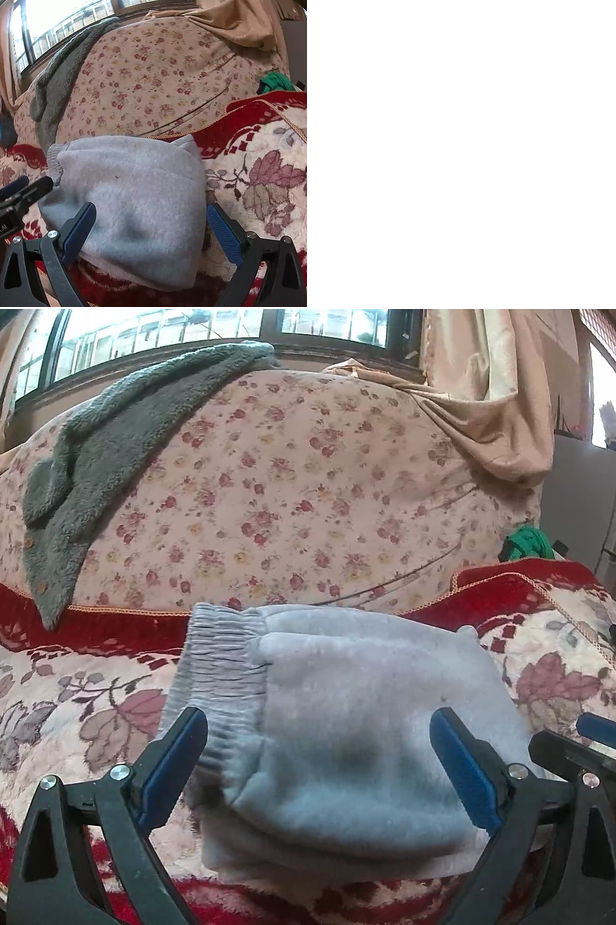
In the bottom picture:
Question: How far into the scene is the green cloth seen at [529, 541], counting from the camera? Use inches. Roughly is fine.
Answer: approximately 22 in

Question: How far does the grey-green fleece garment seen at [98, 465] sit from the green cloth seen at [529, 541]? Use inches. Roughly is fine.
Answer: approximately 38 in

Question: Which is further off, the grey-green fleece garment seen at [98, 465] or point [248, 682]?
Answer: the grey-green fleece garment seen at [98, 465]

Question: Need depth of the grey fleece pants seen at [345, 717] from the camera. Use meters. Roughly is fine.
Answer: approximately 0.16 m

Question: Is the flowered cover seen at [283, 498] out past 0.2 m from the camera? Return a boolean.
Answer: true

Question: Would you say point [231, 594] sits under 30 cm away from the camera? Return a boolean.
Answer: false

